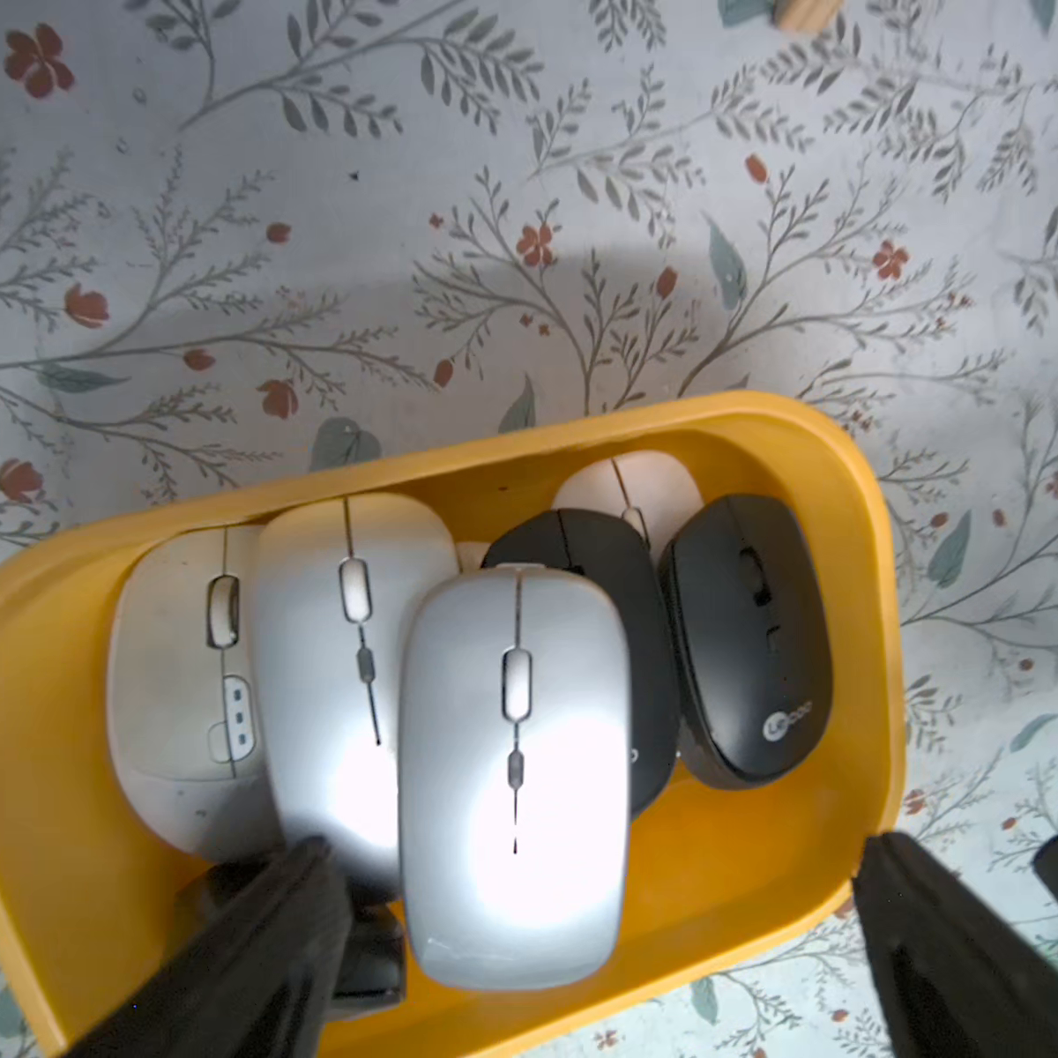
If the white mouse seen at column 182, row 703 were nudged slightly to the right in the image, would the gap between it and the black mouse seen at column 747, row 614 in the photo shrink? Yes
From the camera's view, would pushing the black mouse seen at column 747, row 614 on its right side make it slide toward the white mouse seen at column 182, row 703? Yes
